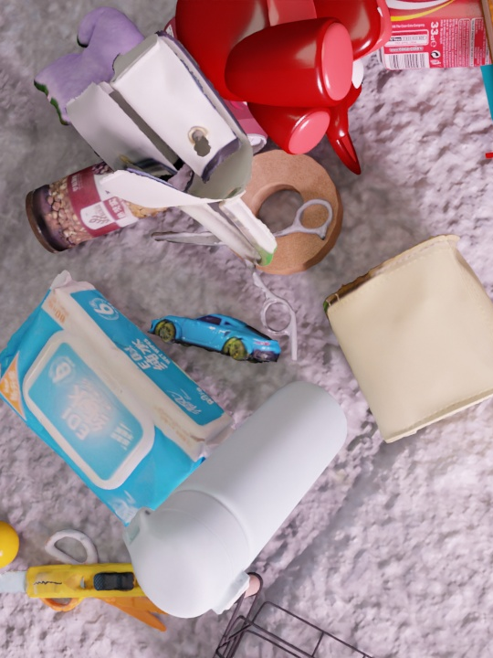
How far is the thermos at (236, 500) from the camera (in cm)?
55.5
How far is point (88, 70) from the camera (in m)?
0.690
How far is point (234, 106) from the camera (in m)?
0.626
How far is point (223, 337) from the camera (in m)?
0.637
